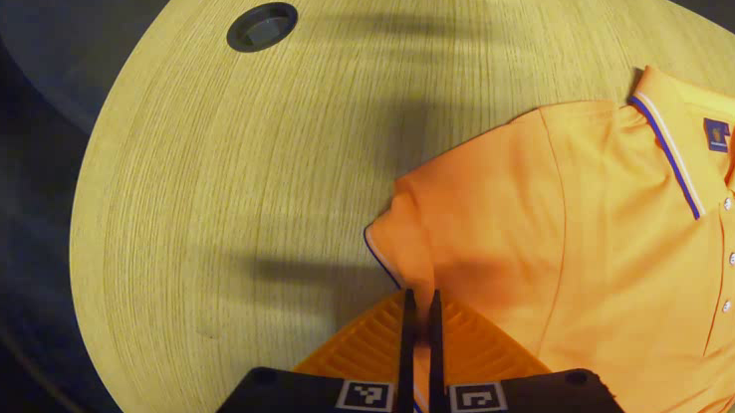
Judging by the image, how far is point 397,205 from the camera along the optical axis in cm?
16.0

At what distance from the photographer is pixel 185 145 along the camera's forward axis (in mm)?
187

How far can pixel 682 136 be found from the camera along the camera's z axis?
0.133 metres

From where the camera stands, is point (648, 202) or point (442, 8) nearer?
point (648, 202)

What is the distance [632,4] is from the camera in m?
0.162

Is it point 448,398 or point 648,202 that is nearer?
point 448,398

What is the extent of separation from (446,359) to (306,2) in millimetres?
267

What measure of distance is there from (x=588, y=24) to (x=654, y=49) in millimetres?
74

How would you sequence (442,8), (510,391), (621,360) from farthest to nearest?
1. (442,8)
2. (621,360)
3. (510,391)

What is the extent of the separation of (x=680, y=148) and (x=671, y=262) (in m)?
0.089

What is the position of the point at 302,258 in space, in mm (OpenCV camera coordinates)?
(-35, 32, 165)

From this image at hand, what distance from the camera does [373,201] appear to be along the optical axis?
166 mm

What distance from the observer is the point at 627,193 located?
0.143 meters

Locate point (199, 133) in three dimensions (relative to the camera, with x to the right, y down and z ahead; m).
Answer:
(-0.114, -0.050, 0.188)

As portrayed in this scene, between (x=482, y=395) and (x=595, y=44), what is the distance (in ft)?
0.848

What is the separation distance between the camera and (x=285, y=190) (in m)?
0.173

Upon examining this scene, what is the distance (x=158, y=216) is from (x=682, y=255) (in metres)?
0.345

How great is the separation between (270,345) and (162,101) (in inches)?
8.13

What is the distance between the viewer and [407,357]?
97 millimetres

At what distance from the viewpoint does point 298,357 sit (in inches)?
6.17

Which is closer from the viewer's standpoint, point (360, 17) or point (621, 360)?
point (621, 360)

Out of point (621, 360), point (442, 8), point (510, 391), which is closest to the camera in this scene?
point (510, 391)

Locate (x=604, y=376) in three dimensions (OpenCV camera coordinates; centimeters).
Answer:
(13.2, 12.7, 12.6)
